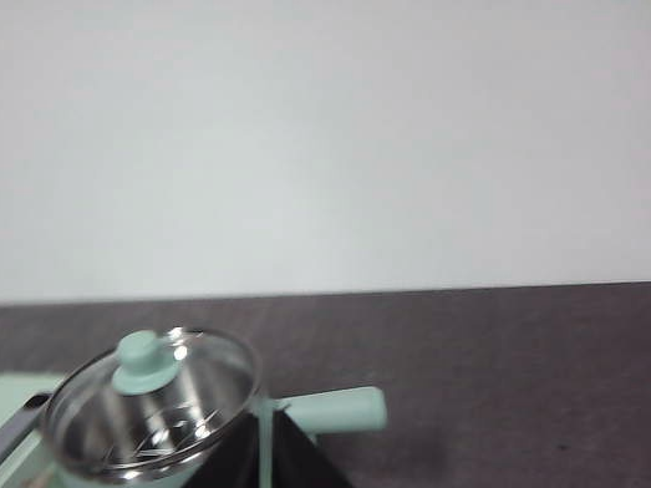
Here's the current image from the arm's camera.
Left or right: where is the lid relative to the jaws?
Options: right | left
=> left
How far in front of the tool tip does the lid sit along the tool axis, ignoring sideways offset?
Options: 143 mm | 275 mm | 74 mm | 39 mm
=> 275 mm
